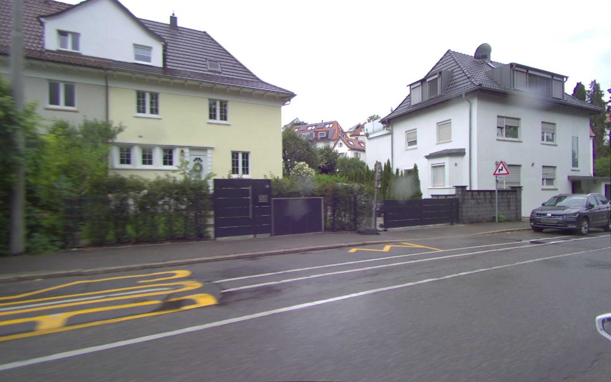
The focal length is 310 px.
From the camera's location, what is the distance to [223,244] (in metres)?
8.52

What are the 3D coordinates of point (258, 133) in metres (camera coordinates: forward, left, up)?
(19.08, 3.03, 3.51)

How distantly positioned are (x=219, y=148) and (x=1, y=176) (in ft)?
38.6

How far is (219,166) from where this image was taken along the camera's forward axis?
18.0 metres

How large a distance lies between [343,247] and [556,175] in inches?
846

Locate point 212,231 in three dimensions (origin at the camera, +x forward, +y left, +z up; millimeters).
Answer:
(9491, 2888, -1123)

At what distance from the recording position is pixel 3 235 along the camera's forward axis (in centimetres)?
737

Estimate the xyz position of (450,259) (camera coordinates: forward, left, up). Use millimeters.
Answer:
(7342, -3351, -1483)

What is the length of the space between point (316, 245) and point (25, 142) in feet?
25.7

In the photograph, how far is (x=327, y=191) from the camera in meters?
11.8

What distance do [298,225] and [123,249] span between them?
530cm

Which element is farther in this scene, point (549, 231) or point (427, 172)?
point (427, 172)

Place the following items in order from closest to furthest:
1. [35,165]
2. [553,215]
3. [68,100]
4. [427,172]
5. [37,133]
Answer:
[35,165] < [37,133] < [553,215] < [68,100] < [427,172]

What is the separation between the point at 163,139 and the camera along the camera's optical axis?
16.7 m

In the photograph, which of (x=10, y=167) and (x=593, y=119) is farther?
(x=593, y=119)

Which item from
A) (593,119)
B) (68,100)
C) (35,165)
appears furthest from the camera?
(593,119)

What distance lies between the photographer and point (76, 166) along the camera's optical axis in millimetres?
10575

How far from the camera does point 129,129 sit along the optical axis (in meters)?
16.0

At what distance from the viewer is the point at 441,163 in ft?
66.5

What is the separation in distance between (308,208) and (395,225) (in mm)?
4714

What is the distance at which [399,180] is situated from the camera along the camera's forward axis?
1924cm

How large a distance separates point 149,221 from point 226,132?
34.0 ft

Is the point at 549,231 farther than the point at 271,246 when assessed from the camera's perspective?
Yes
